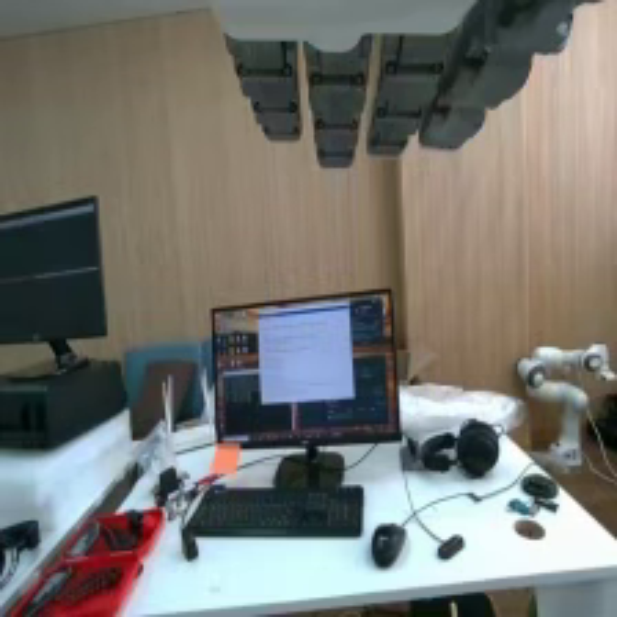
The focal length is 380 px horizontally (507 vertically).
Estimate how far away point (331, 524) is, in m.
0.886
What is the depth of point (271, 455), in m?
1.241
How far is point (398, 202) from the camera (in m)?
2.594
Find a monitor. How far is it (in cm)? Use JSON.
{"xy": [309, 373], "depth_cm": 109.6}
